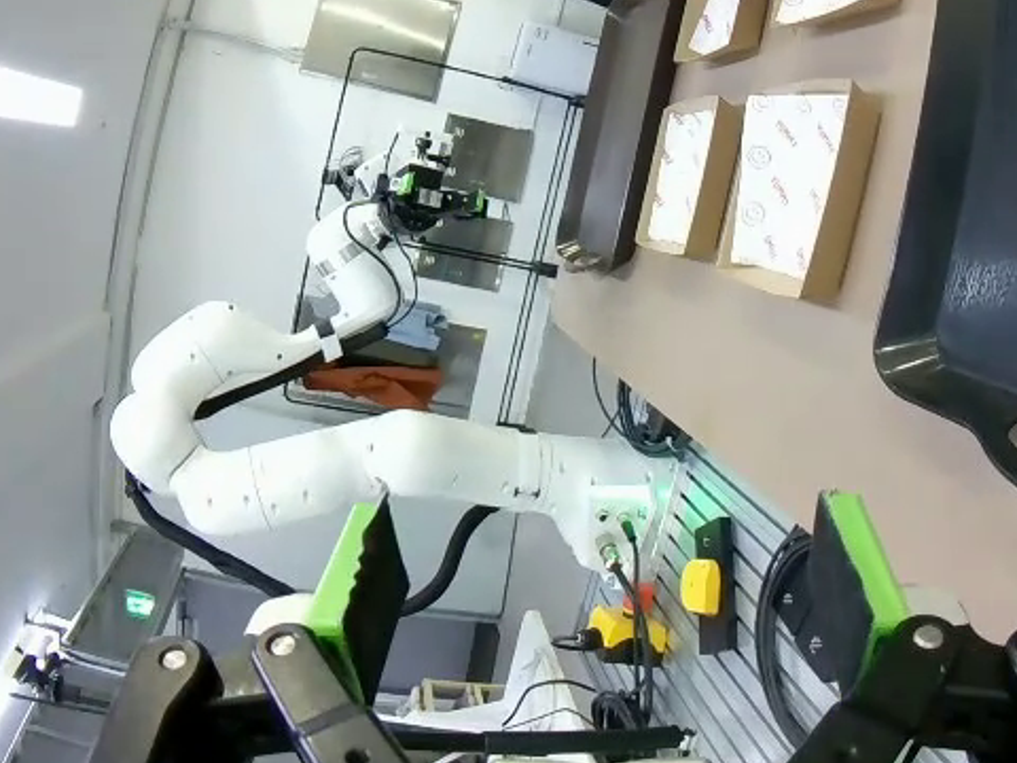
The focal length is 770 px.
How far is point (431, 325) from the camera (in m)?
4.200
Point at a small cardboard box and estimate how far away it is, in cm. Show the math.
Pixel: (700, 185)
Edge pixels: (674, 252), (709, 97)
Size in the image = sqrt((709 - 674)**2 + (252 - 97)**2) = 159 px
Actual size ~ 14.6 cm
Distance = focal length * actual size / size in the image = 770 * 14.6 / 159 = 70.7 cm
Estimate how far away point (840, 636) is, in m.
0.109
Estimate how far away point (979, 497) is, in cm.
32.3
